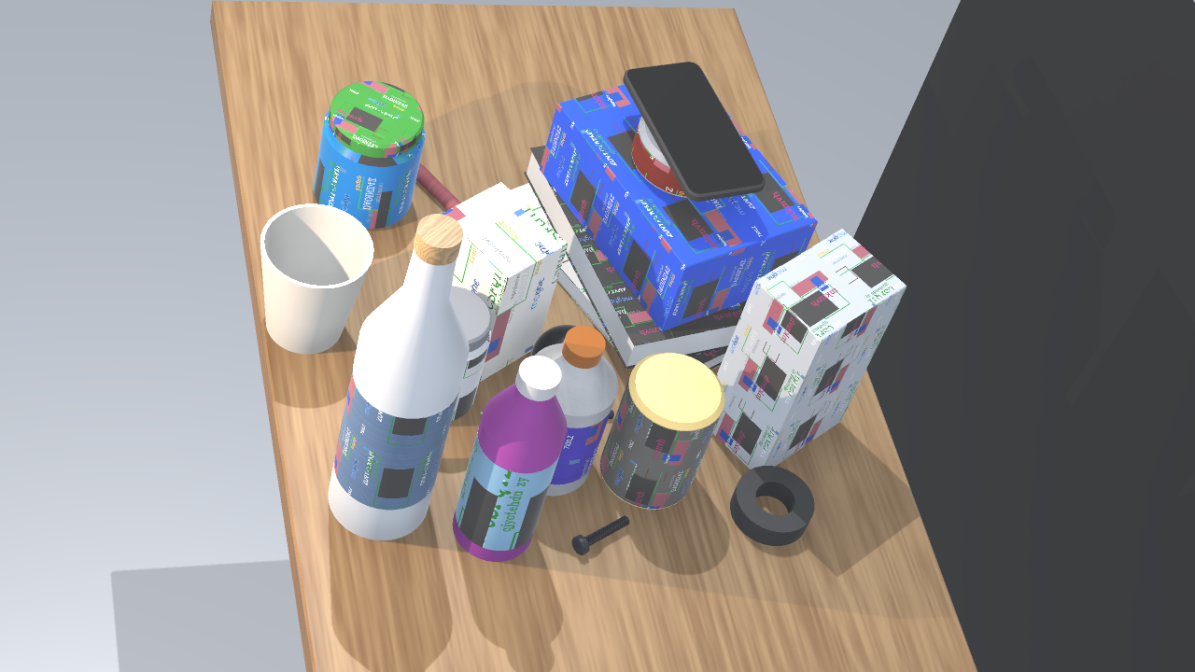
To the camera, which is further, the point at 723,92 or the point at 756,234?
the point at 723,92

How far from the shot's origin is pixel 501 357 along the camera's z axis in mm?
1671

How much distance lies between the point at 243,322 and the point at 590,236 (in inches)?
43.17

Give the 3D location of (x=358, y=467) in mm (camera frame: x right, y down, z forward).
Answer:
(-171, 94, 1501)

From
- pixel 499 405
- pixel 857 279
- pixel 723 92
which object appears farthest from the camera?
pixel 723 92

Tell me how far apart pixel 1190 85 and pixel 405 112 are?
0.645m

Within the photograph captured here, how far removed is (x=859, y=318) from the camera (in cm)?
157.1

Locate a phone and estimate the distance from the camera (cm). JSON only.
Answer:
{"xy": [694, 132], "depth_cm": 166.2}

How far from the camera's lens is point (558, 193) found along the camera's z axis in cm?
175.7

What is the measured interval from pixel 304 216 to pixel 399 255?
13.0 cm

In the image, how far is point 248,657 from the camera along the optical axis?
2.419 meters

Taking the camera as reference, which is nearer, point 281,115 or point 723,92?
point 281,115

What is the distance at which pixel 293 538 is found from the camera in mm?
1545

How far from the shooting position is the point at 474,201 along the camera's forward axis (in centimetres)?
162.2

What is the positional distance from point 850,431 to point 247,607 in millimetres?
990

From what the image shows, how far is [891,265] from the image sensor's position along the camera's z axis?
2290mm

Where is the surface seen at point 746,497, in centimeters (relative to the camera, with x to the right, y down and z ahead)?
(11.6, 12.6, 163.3)

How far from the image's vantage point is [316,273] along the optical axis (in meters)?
1.673

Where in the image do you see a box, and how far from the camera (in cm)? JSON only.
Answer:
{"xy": [803, 348], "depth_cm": 156.2}
